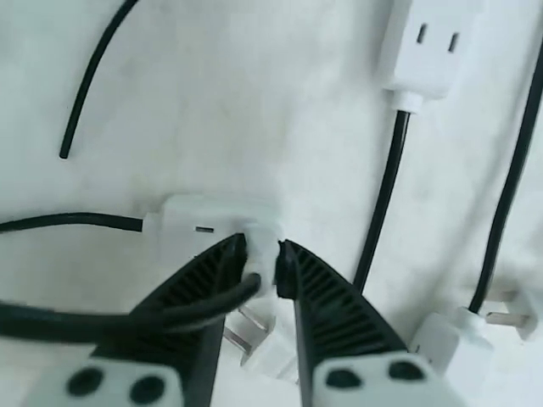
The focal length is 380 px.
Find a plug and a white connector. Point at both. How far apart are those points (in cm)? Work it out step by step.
Plug: at (453, 345), depth ≈ 14.1 cm
White connector: at (428, 36), depth ≈ 13.0 cm
Difference across the image ≈ 10.9 cm
Depth difference = 14.1 − 13.0 = 1.1 cm
Distance = √(difference across the image² + depth difference²) = √(10.9² + 1.1²) = 11.0 cm
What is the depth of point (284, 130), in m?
0.154
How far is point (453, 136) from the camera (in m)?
0.153
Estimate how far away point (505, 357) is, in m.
0.167
